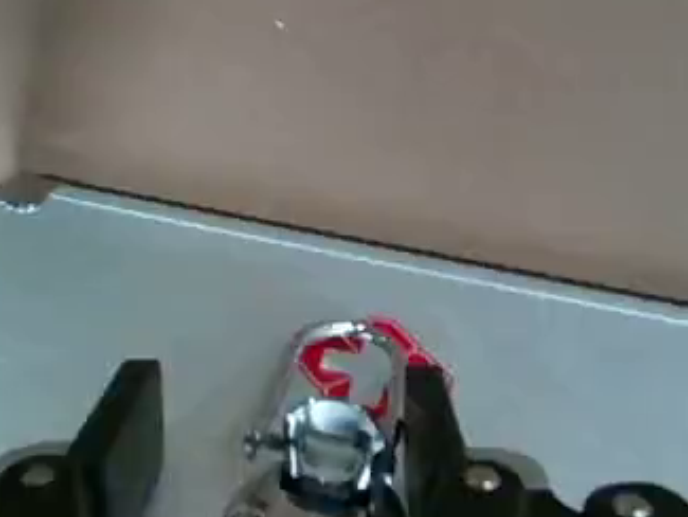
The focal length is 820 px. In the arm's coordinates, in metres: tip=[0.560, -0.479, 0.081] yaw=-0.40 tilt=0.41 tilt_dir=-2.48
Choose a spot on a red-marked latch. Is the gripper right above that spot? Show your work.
Red-marked latch: pixel (329, 431)
Spot straight below the gripper: (284, 403)
Gap right in the image: about 0.009 m
Gap up in the image: about -0.003 m
Image right, in the arm's axes = (cos(yaw), sin(yaw)) = (cos(-0.40), sin(-0.40)) = (0.921, -0.389)
Image up, in the arm's axes = (-sin(yaw), cos(yaw)) = (0.389, 0.921)
Move = gap right * image right + gap up * image up = 0.009 * (0.921, -0.389) + (-0.003) * (0.389, 0.921) = (0.007, -0.006) m
Goal = tip + move = (0.560, -0.479) + (0.007, -0.006) = (0.567, -0.485) m
Length of the move = sqrt(0.007^2 + (-0.006)^2) = 0.009 m
Lined up (within 0.02 m)? 0.009 < 0.02, so yes
